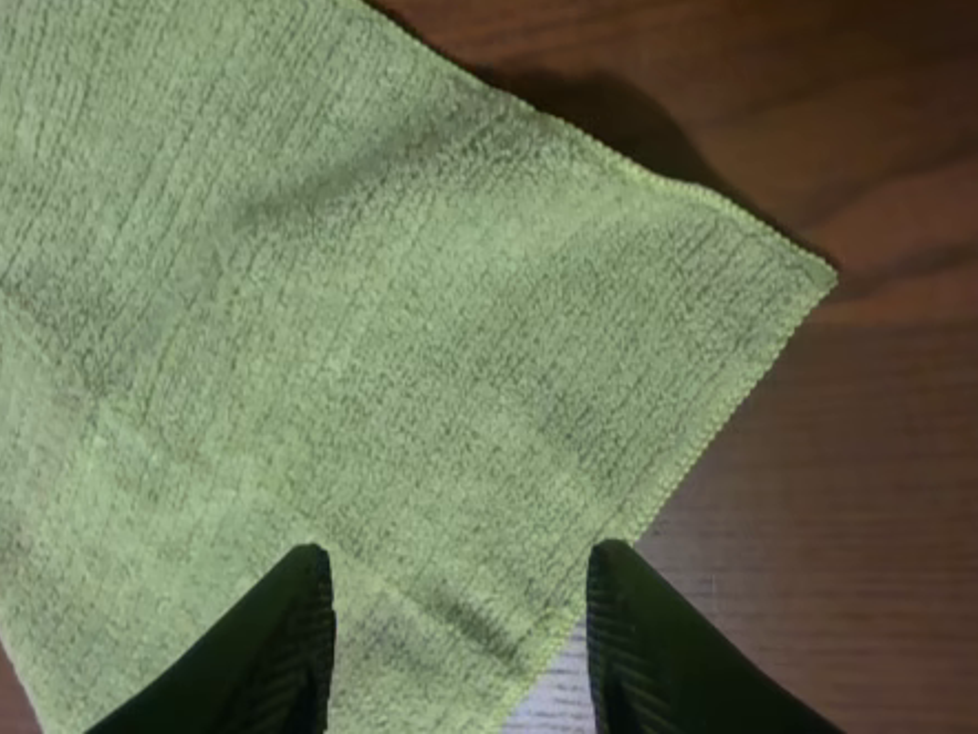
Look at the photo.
### Compute the distance along the gripper's forward axis from the finger tips to the cloth at x=293, y=303. In cm, please. Number only.
12.7

### With respect to the gripper, is the cloth at x=293, y=303 located on the left or on the right?
left

